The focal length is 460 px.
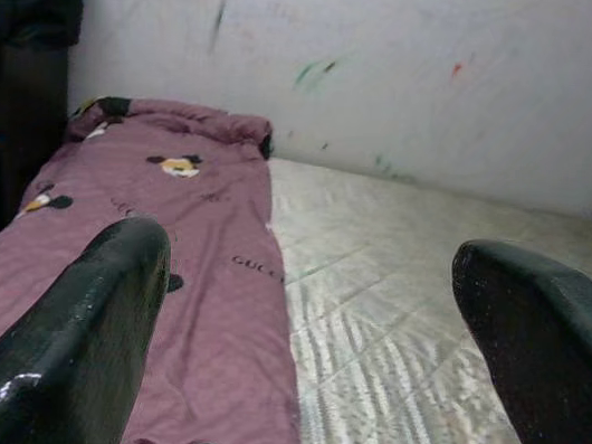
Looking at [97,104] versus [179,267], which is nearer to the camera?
[179,267]

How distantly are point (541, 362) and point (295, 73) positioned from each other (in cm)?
132.6

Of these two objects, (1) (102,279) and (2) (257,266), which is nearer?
(1) (102,279)

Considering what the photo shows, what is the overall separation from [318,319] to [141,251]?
2.222 ft

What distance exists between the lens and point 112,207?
0.85m

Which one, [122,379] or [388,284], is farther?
[388,284]

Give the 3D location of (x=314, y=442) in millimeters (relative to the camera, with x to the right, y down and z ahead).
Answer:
(21, 260, 533)

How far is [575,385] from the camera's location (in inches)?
2.59

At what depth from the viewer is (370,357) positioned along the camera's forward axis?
0.69 meters

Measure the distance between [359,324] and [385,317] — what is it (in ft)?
0.21

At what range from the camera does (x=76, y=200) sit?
2.743ft

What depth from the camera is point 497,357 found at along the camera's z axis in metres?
0.09

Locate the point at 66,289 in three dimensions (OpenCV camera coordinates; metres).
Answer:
(-0.035, 0.010, 0.068)

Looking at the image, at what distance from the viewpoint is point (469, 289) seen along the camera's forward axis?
0.317 ft

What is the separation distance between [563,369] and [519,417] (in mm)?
17

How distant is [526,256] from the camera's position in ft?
0.28

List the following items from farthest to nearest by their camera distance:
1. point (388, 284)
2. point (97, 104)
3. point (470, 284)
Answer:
point (97, 104) → point (388, 284) → point (470, 284)

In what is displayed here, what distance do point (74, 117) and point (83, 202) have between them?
51.8 centimetres

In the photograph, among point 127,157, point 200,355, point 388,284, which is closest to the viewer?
point 200,355

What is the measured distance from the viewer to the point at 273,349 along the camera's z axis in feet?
2.01

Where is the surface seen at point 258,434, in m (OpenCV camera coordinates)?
(-0.040, 0.226, 0.479)

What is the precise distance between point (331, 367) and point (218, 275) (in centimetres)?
22.8

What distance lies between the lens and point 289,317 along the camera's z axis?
2.389 feet
